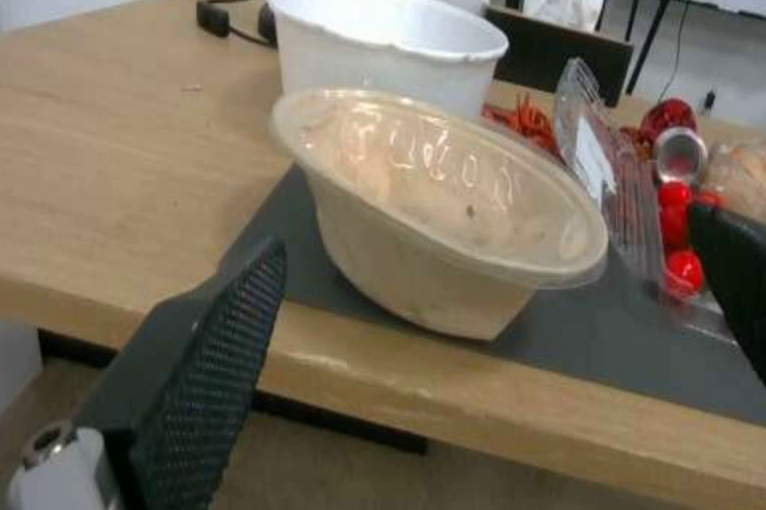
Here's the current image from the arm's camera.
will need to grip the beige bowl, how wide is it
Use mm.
Around 141 mm.

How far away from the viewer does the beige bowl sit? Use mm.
Around 211 mm.

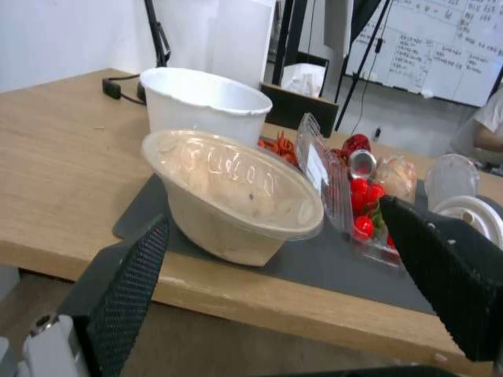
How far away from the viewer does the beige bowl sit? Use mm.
Around 308 mm.

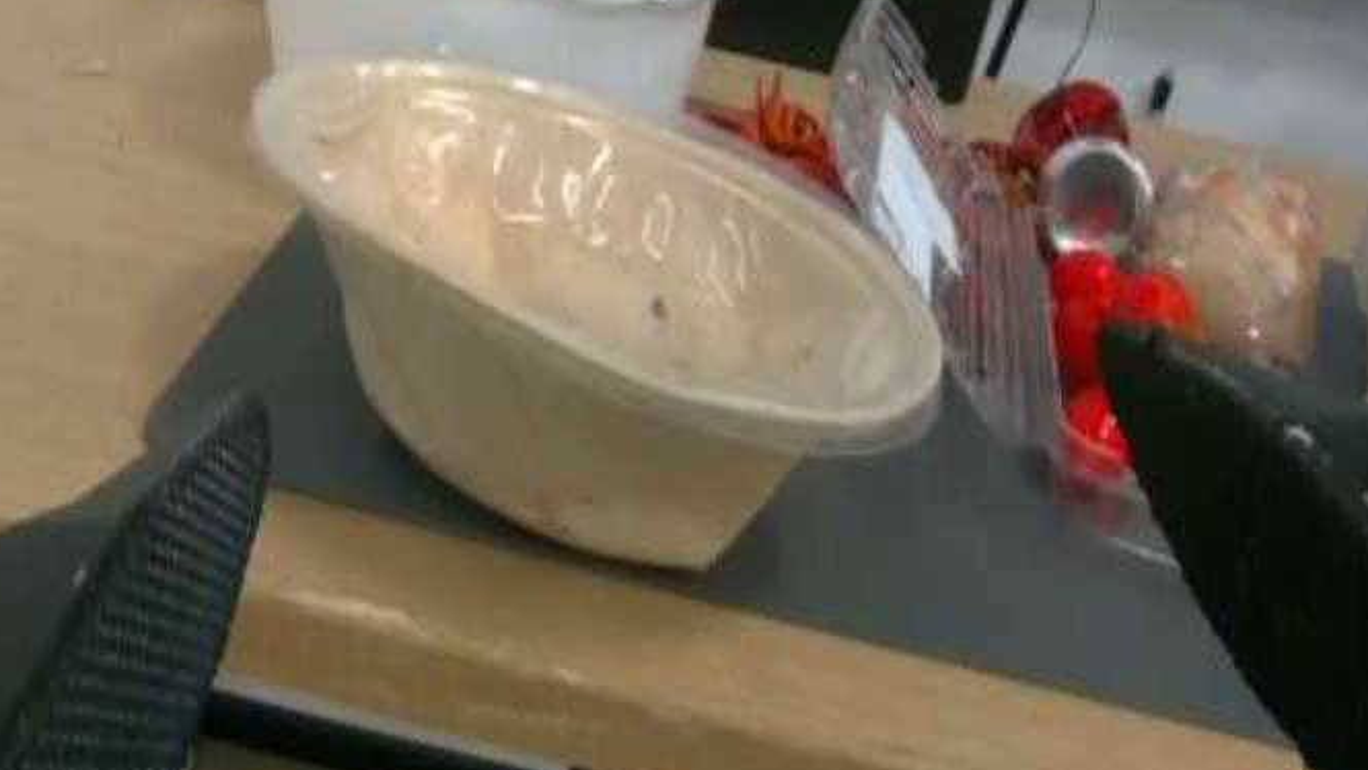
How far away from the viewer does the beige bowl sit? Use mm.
Around 331 mm.

